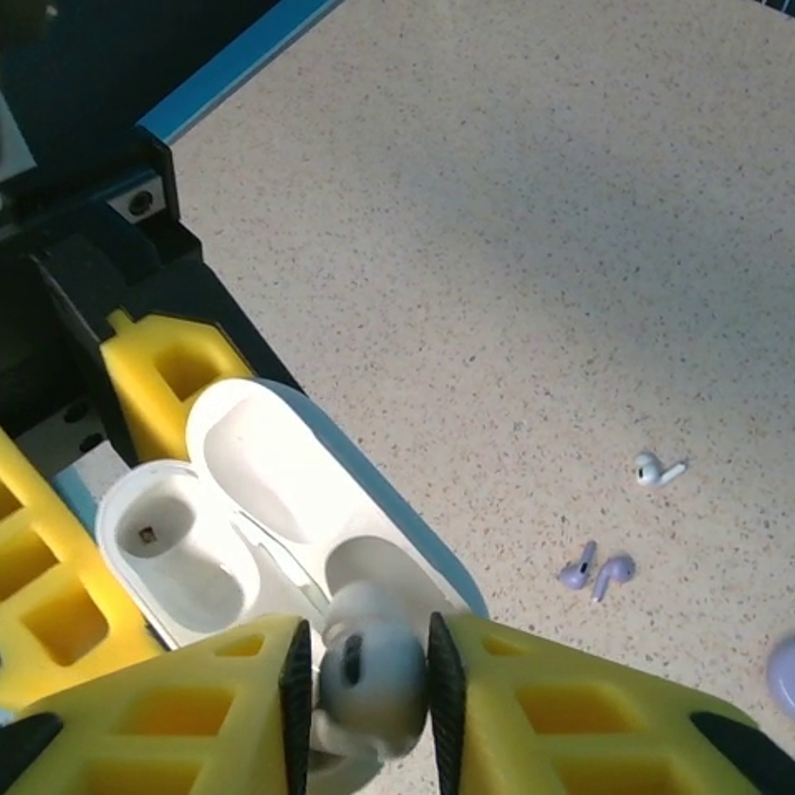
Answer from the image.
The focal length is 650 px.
[request] If a marble started at the whitish earbud at (650, 472) and rolled straight toward the right edge of the photo, would it cross the photo's centre line? Format: JSON
[reply] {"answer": "no"}
[request] If a spotlight crossed the photo starting at the left edge, would it light the small pale earbud at (620, 567) after or before lighting the centre? Format: JSON
[reply] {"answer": "after"}
[request] Splitting the image down the middle, would the left piece hold more or less of the small pale earbud at (620, 567) than the right piece? Format: JSON
[reply] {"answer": "less"}
